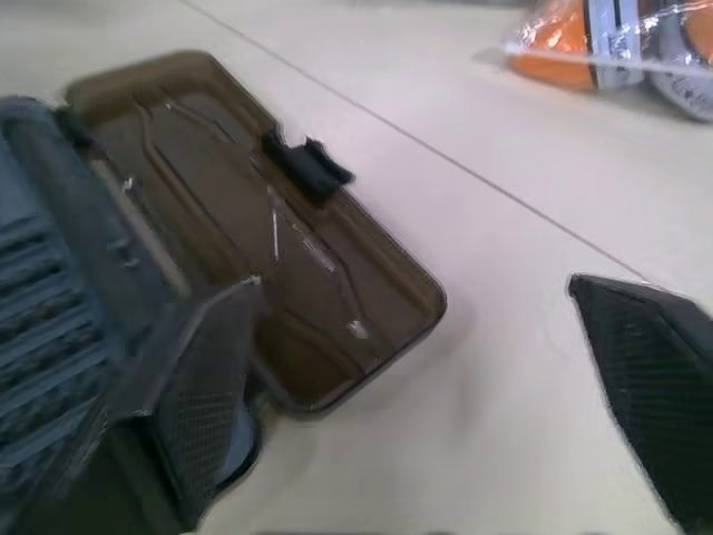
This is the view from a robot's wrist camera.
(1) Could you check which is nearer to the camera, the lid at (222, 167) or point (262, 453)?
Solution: Point (262, 453).
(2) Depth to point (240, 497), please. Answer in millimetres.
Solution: 137 millimeters.
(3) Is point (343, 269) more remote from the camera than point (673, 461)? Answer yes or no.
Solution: Yes.
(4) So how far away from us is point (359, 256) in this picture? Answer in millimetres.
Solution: 197 millimeters.
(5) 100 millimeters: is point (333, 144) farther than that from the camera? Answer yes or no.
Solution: Yes.
